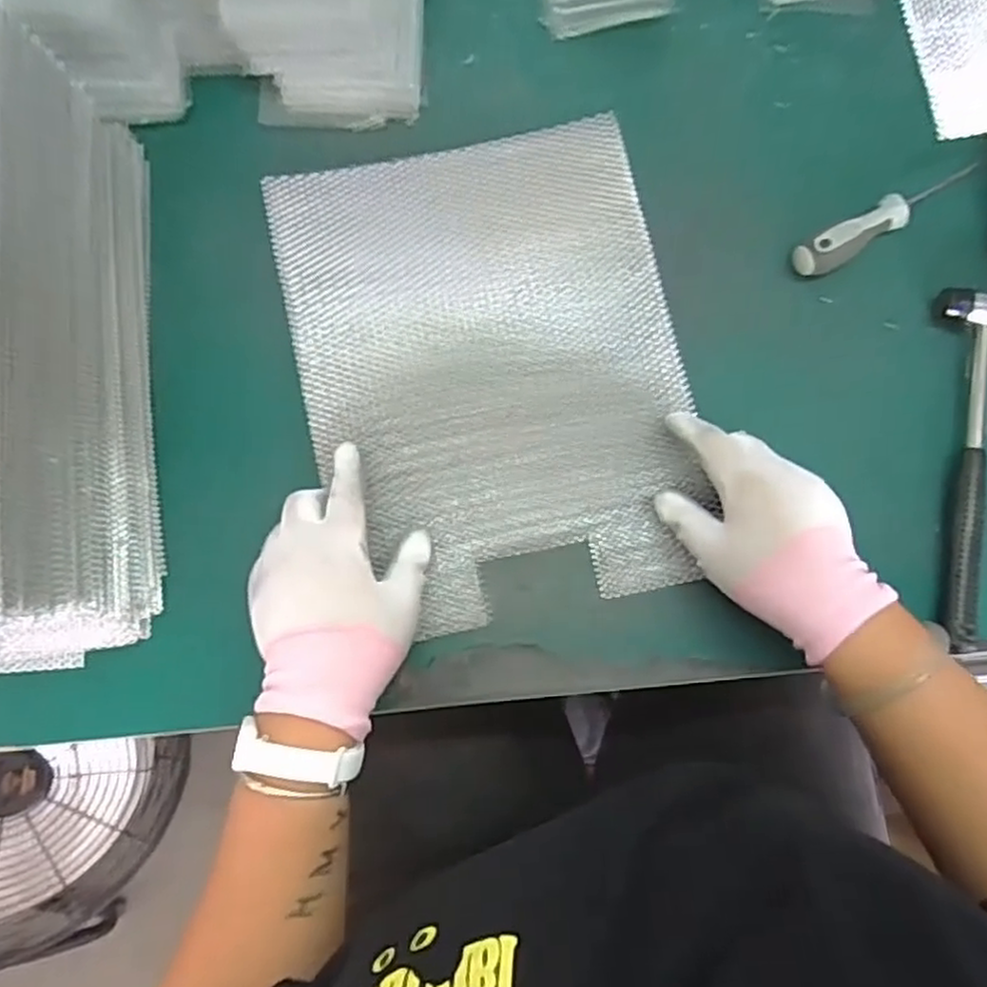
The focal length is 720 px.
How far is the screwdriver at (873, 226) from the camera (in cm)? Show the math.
Edges: (794, 270), (978, 164)
Physical span across the line of sight ≈ 14.8 cm
Span in pixels = √((978 − 794)² + (270 − 164)²) = 212 px
Distance from the camera = focal length × physical span ÷ span in pixels = 720 × 14.8 ÷ 212 = 50.3 cm
